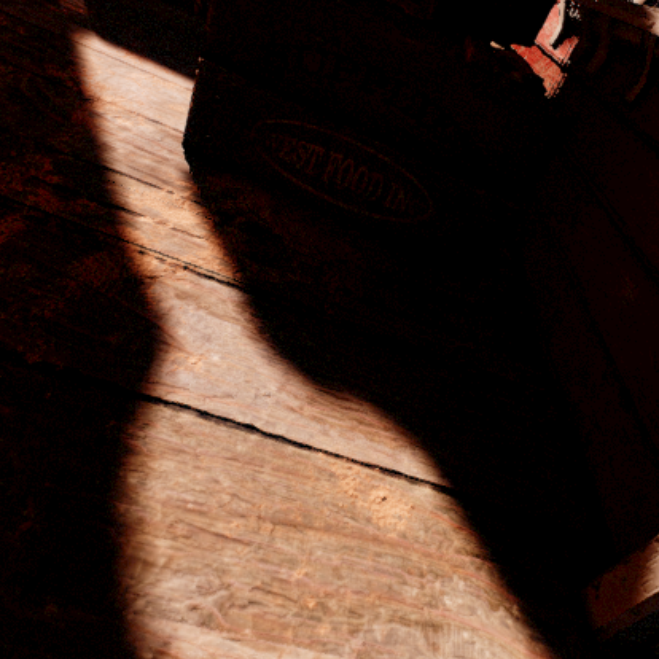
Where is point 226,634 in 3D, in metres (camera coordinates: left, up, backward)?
(0.13, -0.41, -0.73)

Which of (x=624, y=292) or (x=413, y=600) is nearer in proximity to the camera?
(x=413, y=600)

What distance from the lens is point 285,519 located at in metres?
0.87

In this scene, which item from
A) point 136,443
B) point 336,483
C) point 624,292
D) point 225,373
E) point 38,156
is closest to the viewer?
point 136,443

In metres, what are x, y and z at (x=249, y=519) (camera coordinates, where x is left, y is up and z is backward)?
(0.12, -0.31, -0.85)

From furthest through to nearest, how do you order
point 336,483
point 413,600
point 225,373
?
1. point 225,373
2. point 336,483
3. point 413,600

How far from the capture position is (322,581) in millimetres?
813

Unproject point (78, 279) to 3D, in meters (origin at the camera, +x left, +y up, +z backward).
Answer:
(0.51, 0.11, -1.12)

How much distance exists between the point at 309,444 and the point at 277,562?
23cm

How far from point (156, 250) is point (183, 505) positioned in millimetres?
653

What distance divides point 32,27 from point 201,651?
218 centimetres

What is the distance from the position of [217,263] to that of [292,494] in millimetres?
641

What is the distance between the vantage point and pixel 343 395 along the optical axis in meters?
1.12

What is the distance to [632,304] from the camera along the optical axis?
4.01 ft

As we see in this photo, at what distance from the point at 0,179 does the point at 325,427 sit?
961 mm

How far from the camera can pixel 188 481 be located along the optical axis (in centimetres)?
87

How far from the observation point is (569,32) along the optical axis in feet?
7.37

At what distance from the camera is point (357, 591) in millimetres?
819

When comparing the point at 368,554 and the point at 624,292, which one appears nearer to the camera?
the point at 368,554

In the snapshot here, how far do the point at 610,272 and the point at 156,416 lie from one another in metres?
1.21

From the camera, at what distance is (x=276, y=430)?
995mm

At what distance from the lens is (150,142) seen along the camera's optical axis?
1671 mm

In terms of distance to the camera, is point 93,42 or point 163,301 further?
point 93,42
